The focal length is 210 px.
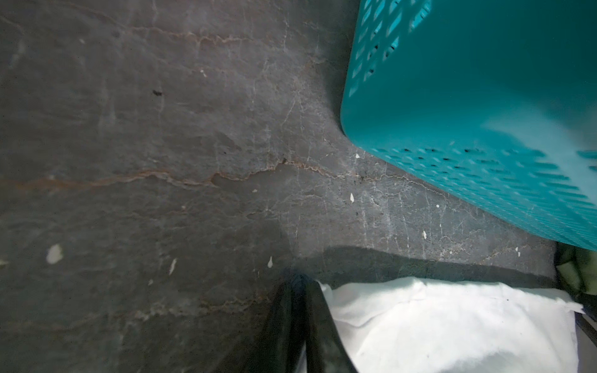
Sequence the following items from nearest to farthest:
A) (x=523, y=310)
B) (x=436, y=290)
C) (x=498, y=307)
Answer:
(x=436, y=290), (x=498, y=307), (x=523, y=310)

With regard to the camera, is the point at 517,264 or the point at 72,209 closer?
the point at 72,209

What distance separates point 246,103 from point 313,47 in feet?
0.179

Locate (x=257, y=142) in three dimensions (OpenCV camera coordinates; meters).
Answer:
(-0.020, -0.020, 0.100)

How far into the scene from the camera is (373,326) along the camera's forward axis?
0.118 meters

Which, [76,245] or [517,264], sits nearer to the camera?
[76,245]

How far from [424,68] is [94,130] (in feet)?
0.364

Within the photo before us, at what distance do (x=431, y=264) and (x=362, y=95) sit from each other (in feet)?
0.416

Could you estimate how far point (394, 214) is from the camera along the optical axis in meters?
0.139

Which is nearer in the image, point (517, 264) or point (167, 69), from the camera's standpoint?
point (167, 69)

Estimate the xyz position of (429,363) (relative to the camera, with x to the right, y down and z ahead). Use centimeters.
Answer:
(8.2, 10.4, 13.5)

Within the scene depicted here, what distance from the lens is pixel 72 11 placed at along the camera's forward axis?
2.84 inches

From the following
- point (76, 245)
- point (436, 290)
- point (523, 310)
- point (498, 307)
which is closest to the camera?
point (76, 245)

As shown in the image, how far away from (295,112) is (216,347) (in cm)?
10.4

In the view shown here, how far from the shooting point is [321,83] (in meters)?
0.120

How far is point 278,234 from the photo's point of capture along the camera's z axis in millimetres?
101

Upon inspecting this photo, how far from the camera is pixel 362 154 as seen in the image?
13.0 cm

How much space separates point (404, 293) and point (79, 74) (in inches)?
7.06

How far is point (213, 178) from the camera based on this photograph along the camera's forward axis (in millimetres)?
90

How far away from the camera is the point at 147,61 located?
82 mm

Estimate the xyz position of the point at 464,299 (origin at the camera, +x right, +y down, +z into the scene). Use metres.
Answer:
(0.123, 0.078, 0.158)

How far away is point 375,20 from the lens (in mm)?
98

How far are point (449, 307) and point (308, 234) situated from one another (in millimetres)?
122
